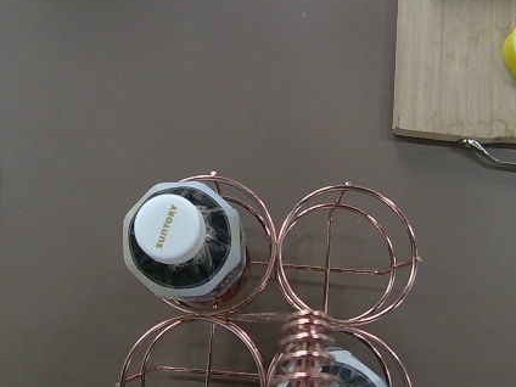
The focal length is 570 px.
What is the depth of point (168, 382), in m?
0.459
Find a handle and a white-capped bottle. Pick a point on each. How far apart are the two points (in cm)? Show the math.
Handle: pixel (469, 142), depth ≈ 50.6 cm
White-capped bottle: pixel (183, 236), depth ≈ 30.1 cm
Gap in the image plane ≈ 24.2 cm
Depth gap = 50.6 - 30.1 = 20.5 cm
Distance = √(gap in the image plane² + depth gap²) = √(24.2² + 20.5²) = 31.7 cm
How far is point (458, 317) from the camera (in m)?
0.482
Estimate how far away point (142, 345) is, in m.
0.465
